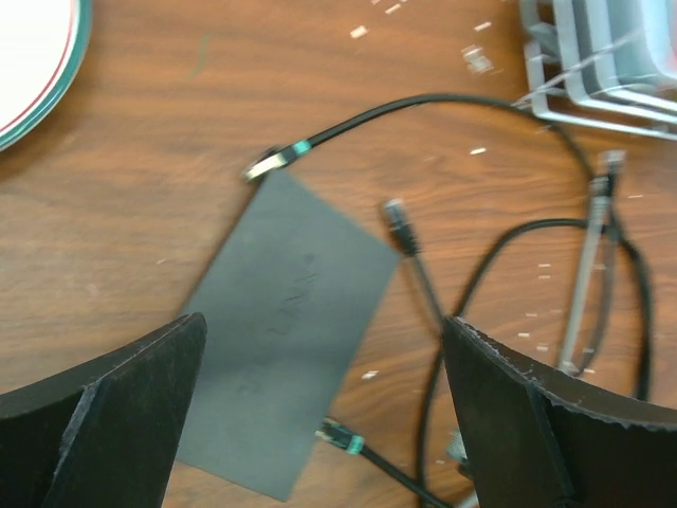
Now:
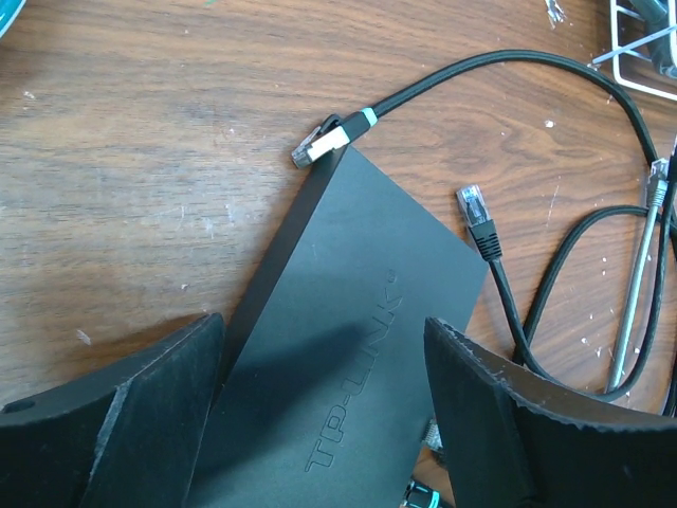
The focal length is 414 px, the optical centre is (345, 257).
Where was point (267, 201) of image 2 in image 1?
[220, 207]
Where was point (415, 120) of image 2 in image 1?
[346, 149]
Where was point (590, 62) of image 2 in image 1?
[517, 101]
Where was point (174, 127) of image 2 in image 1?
[159, 157]
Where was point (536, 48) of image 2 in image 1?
[462, 92]
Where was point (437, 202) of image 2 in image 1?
[366, 211]
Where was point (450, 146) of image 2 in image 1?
[378, 169]
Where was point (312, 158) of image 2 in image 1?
[254, 176]
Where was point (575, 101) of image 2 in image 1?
[505, 132]
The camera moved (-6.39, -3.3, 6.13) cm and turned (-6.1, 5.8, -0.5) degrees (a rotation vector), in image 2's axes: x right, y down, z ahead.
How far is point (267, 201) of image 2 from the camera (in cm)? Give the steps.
Same point in image 1: (220, 207)
Lens distortion: small
Without the rotation = (220, 207) rotated by (6.1, -5.8, 0.5) degrees = (170, 157)
Disparity in x = 170 - 267 = -97 px
Pixels from centre = 170 - 345 = -175 px
Depth = (focal length · move right - pixels from centre · move ahead) / disparity = (414 · (-6.39) - (-175) · 6.13) / (-97) = (-2645.46 - (-1072.75)) / (-97) = -1572.71 / (-97) = 16.2 cm
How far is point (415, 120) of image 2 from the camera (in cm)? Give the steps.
Same point in image 1: (346, 149)
Lens distortion: small
Without the rotation = (346, 149) rotated by (6.1, -5.8, 0.5) degrees = (304, 100)
Disparity in x = 304 - 415 = -111 px
Pixels from centre = 304 - 345 = -41 px
Depth = (focal length · move right - pixels from centre · move ahead) / disparity = (414 · (-6.39) - (-41) · 6.13) / (-111) = (-2645.46 - (-251.33)) / (-111) = -2394.13 / (-111) = 21.6 cm
